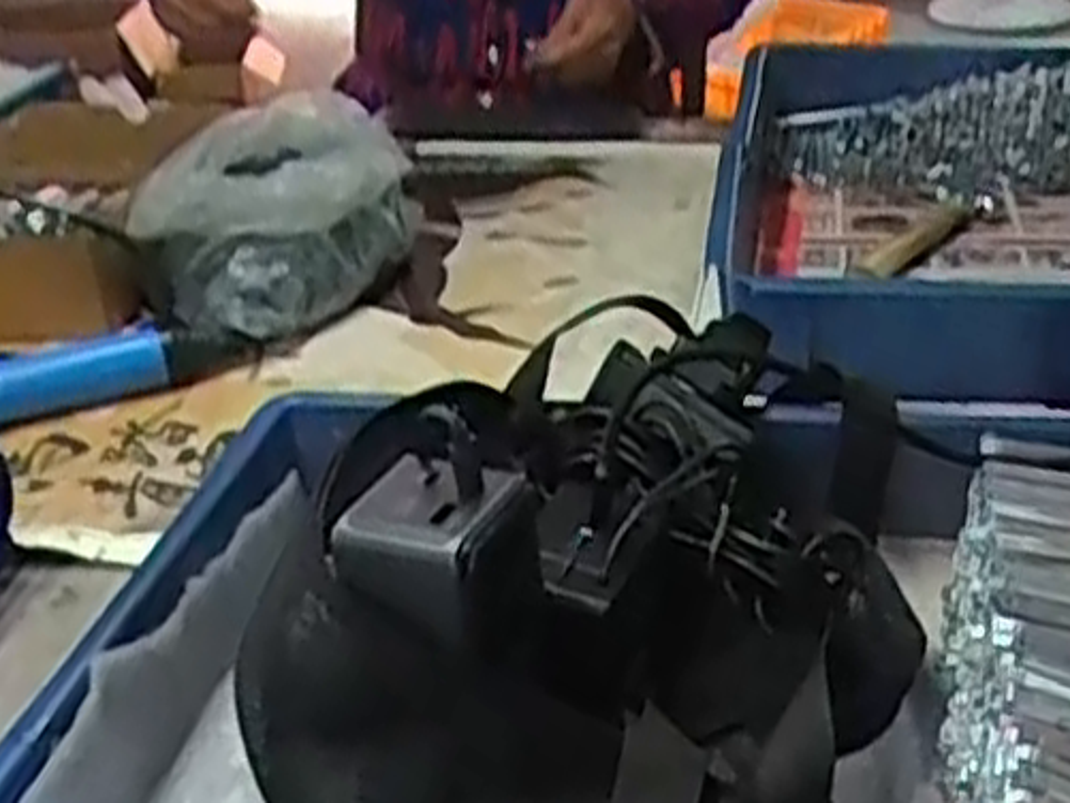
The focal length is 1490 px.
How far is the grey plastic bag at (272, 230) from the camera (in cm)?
93.3
